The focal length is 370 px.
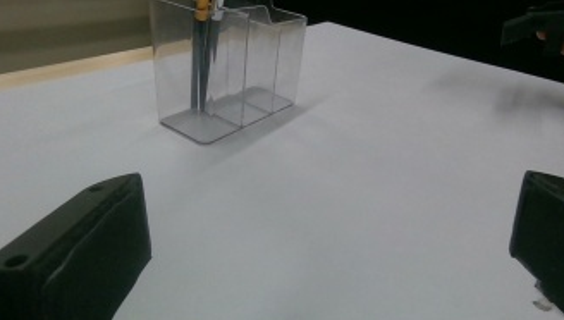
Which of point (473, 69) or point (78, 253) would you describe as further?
point (473, 69)

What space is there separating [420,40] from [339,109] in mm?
1053

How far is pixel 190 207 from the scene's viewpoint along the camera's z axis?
0.765ft

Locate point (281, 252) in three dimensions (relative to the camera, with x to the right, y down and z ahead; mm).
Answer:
(0, 52, 210)

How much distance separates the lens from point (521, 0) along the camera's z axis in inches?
41.36

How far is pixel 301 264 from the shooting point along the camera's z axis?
20.4cm

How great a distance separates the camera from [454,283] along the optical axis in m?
0.203

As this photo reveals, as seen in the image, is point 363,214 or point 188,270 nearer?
point 188,270

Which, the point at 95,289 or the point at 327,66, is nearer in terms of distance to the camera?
the point at 95,289

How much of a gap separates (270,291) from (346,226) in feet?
0.230

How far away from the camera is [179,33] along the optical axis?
0.851ft

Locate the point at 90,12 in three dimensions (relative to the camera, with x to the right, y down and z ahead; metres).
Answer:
(-0.759, -0.582, 1.492)

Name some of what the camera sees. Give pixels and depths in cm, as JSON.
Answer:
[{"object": "pen", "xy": [203, 33], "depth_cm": 25.0}]

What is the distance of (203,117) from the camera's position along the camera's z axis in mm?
284

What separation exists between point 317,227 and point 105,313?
0.552 feet

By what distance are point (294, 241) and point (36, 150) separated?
0.632 ft

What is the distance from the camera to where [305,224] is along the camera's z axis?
0.231 meters

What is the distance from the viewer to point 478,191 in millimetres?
283
